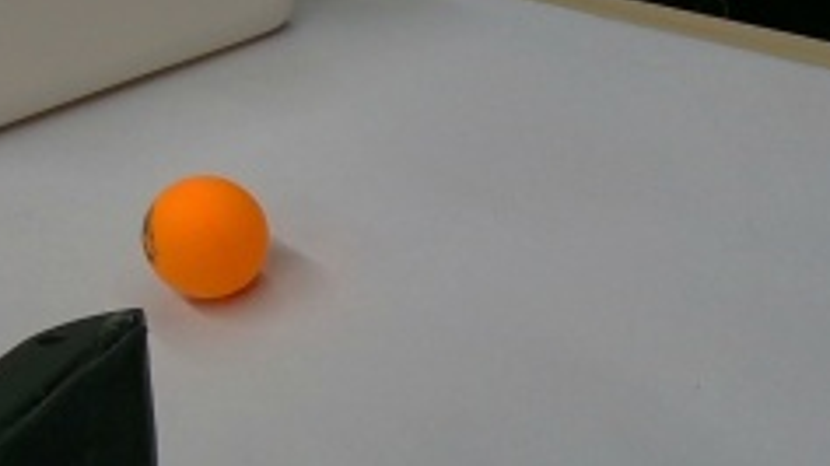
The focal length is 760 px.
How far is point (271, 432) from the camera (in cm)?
20.8
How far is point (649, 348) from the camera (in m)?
0.224
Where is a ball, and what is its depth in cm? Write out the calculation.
Pixel: (204, 236)
Endpoints: (145, 240), (271, 240)
Apparent size = 271 - 145 = 126 px
Actual size ≈ 3.9 cm
Distance = focal length × actual size / apparent size = 760 × 3.9 / 126 = 23.5 cm
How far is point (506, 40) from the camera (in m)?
0.428
